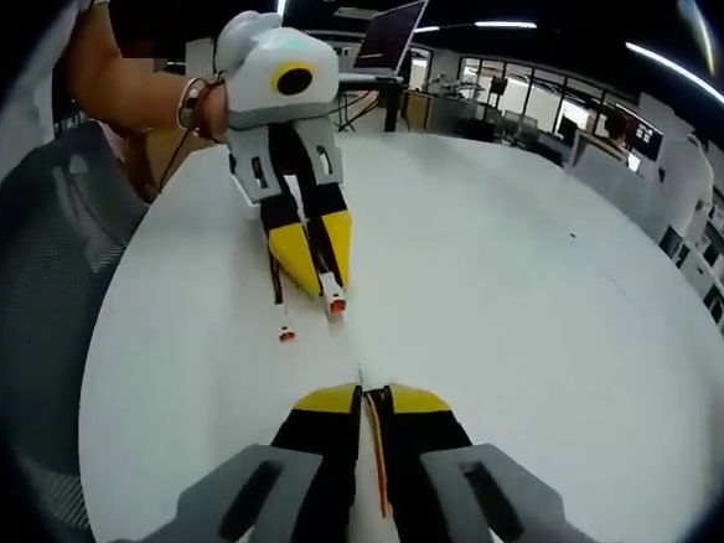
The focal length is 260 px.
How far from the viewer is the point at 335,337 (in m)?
0.162

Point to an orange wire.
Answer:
(378, 455)

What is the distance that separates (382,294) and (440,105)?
4708mm

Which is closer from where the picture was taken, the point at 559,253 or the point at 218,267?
the point at 218,267

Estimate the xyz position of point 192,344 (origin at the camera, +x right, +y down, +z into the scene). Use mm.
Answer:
(-114, 49, 144)

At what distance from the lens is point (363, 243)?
0.238 m

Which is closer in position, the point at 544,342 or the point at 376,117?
the point at 544,342

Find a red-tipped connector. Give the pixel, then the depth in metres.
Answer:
(335,304), 0.165 metres

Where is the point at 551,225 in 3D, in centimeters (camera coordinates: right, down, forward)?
(29.1, -7.1, 32.2)

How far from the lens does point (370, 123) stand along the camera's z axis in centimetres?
72.8

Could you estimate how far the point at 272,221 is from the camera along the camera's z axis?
153 mm

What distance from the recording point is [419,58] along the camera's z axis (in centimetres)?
400.5

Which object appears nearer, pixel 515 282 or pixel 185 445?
pixel 185 445

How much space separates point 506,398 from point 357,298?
0.411 feet

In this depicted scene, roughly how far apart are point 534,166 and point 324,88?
74.7 centimetres

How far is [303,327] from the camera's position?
165mm

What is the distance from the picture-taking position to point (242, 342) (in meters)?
0.151

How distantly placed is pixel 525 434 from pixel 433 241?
192 mm

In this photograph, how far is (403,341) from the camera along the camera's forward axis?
0.163 meters

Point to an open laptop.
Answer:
(389, 31)
